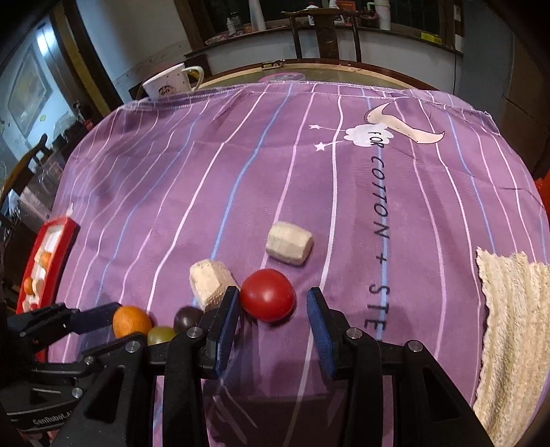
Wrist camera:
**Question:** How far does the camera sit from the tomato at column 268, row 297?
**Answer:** about 11.5 centimetres

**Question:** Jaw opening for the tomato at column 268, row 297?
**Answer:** about 3.3 centimetres

